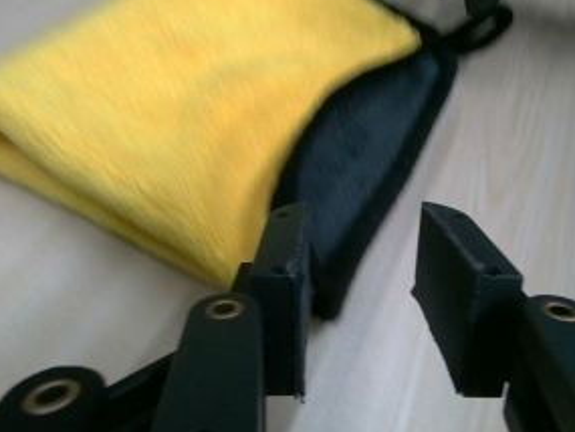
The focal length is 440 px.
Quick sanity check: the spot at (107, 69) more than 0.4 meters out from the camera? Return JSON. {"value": false}
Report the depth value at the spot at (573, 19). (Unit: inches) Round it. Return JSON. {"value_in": 14}
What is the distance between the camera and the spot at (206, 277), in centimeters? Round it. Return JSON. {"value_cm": 15}
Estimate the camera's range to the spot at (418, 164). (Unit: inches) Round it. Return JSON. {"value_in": 8}
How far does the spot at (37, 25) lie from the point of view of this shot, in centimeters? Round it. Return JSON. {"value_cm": 21}
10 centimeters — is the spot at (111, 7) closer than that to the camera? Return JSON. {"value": false}
